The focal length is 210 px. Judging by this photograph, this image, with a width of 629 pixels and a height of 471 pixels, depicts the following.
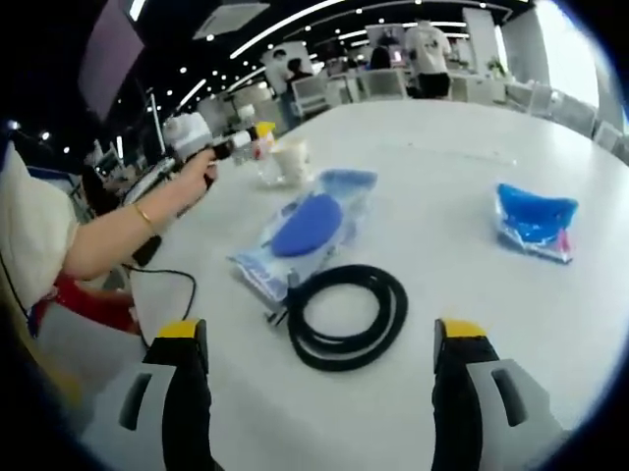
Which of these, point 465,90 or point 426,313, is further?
point 465,90

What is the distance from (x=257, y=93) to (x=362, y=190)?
5214 millimetres

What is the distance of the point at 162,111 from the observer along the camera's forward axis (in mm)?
3332

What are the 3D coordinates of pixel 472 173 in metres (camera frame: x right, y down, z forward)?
(0.252, -0.096, 0.266)

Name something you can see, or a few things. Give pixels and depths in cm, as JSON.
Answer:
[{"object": "bottle", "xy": [260, 147], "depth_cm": 37.0}]

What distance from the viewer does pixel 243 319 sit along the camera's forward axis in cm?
20.6

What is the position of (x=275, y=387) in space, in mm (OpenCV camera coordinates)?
(-38, 136, 142)

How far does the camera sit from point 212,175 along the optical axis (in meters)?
0.32

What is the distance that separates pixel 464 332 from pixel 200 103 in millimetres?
5868

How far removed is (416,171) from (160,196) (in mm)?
400

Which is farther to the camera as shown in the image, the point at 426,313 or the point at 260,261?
the point at 260,261

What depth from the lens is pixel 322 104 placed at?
2.57m

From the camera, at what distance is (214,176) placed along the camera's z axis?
1.056ft

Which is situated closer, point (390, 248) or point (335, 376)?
point (335, 376)

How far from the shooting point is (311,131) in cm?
67.1

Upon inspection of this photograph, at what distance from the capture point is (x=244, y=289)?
238 mm

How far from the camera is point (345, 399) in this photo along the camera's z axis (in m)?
0.12

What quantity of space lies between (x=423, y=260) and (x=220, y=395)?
0.816 feet
